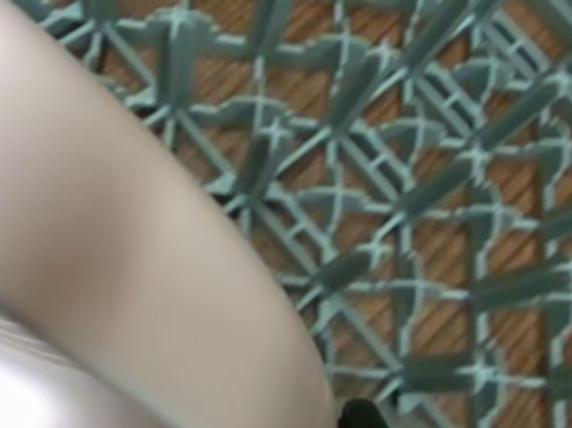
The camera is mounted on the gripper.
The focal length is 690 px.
- viewer distance to the spot at 551,81: 10.1 in
- sensor-to-spot at 368,370 distance: 11.5 in
- the spot at 425,348 camera distance: 11.9 in
- estimated depth of the spot at 302,275: 11.7 in
- measured distance the spot at 368,370 to the spot at 302,275: 1.9 in
- the spot at 218,159 depth value: 11.9 in
